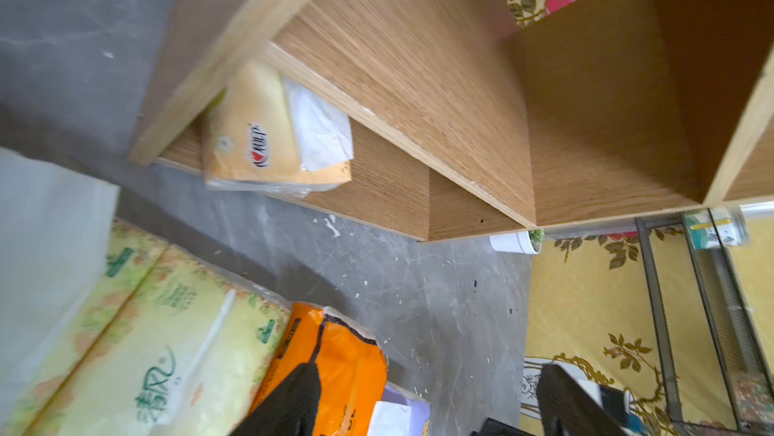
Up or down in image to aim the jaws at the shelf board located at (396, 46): up
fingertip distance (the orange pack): 14 centimetres
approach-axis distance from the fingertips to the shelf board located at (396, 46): 13 centimetres
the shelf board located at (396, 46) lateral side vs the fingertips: left
